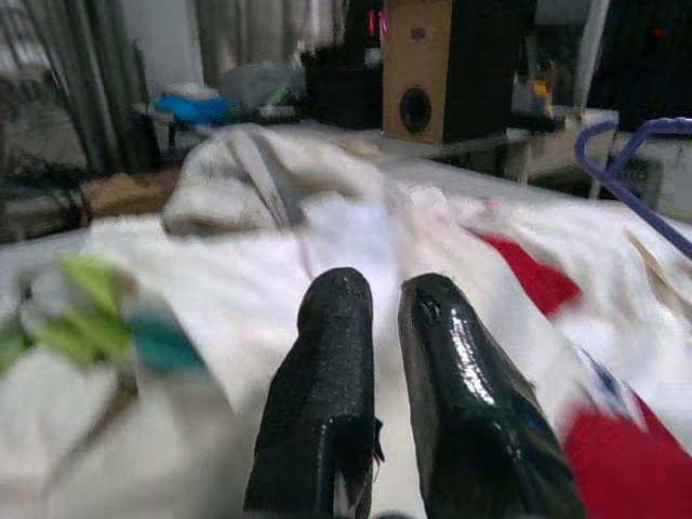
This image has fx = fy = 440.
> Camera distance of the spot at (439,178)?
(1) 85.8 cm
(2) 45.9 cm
(1)
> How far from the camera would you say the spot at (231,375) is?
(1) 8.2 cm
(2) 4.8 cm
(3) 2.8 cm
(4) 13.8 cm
(4)
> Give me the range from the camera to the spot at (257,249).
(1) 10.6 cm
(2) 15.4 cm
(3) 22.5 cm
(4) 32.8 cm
(3)
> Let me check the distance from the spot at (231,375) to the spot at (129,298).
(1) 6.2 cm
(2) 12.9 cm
(1)
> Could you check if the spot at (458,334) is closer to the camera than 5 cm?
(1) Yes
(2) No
(2)
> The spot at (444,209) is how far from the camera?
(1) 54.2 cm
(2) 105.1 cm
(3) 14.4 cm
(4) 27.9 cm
(1)
